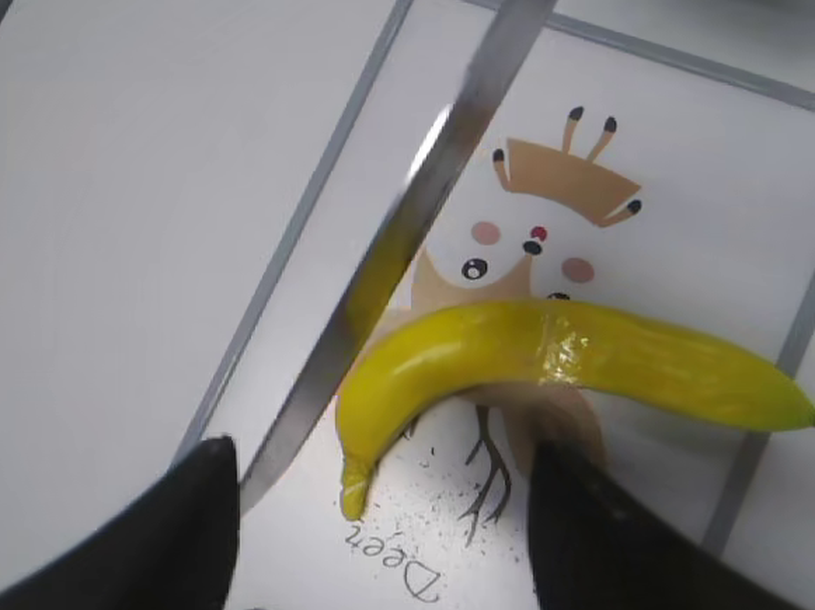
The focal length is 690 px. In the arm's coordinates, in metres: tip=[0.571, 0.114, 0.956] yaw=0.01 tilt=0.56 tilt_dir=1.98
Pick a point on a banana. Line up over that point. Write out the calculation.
Banana: pixel (676, 369)
Where the gripper would land: (477, 447)
Offset right in the image ≈ 0.077 m
Offset up in the image ≈ 0.031 m
Image right, in the arm's axes = (cos(yaw), sin(yaw)) = (cos(0.01), sin(0.01)) = (1.000, 0.010)
Image up, in the arm's axes = (-sin(yaw), cos(yaw)) = (-0.010, 1.000)
Move = offset right · image right + offset up · image up = 0.077 · (1.000, 0.010) + 0.031 · (-0.010, 1.000) = (0.077, 0.032) m
Target = tip + move = (0.571, 0.114) + (0.077, 0.032) = (0.648, 0.146) m
Distance to move = √(0.077² + 0.032²) = 0.083 m
Already lined up (within 0.02 m)? 0.083 ≥ 0.02, so no
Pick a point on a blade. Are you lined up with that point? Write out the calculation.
Blade: pixel (457, 131)
Where the gripper would land: (477, 447)
Offset right in the image ≈ -0.007 m
Offset up in the image ≈ 0.147 m
Image right, in the arm's axes = (cos(yaw), sin(yaw)) = (cos(0.01), sin(0.01)) = (1.000, 0.010)
Image up, in the arm's axes = (-sin(yaw), cos(yaw)) = (-0.010, 1.000)
Move = offset right · image right + offset up · image up = -0.007 · (1.000, 0.010) + 0.147 · (-0.010, 1.000) = (-0.008, 0.147) m
Target = tip + move = (0.571, 0.114) + (-0.008, 0.147) = (0.563, 0.261) m
Distance to move = √((-0.008)² + 0.147²) = 0.147 m
Lined up (within 0.02 m)? 0.147 ≥ 0.02, so no
